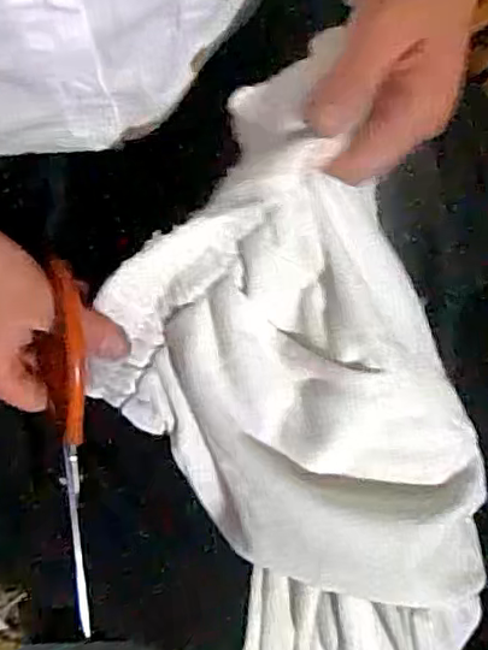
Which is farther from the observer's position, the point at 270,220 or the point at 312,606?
the point at 312,606

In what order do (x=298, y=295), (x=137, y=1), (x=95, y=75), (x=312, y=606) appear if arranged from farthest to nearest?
(x=312, y=606)
(x=298, y=295)
(x=95, y=75)
(x=137, y=1)

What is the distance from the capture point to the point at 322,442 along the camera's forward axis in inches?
14.30

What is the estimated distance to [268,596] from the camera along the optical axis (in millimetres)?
444

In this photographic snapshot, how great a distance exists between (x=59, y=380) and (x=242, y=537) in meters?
0.137

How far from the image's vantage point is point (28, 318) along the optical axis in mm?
374

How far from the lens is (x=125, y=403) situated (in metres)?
0.402

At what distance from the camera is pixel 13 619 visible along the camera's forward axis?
712mm

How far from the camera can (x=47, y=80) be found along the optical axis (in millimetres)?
310

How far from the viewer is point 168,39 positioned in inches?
12.42

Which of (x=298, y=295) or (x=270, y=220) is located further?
(x=298, y=295)

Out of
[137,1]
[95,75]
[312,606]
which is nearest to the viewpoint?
[137,1]

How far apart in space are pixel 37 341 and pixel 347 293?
17.2 cm

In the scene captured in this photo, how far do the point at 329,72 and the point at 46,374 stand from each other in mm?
222

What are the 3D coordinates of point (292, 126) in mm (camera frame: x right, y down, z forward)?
(21, -88, 295)

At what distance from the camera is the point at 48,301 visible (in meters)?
0.374

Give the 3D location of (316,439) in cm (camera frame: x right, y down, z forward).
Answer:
(3.9, 6.0, 36.4)

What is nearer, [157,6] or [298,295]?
[157,6]

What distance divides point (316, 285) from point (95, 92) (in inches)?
5.78

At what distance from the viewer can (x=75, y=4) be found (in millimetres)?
265

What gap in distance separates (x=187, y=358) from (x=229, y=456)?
57 millimetres

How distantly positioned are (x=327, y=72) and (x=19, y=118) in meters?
0.157

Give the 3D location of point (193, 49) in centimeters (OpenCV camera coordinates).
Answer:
(-2.6, -14.1, 33.9)
